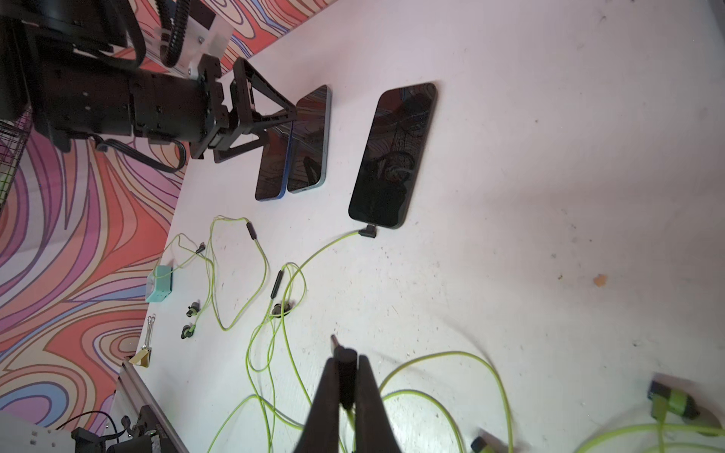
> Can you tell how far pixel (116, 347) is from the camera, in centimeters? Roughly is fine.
62 centimeters
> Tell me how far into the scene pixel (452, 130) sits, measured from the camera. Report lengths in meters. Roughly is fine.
0.25 meters
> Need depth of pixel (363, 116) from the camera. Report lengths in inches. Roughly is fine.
13 inches
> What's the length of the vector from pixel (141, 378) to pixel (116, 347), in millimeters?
144 millimeters
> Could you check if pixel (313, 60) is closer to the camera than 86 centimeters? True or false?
True
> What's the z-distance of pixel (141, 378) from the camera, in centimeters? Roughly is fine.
55 centimeters
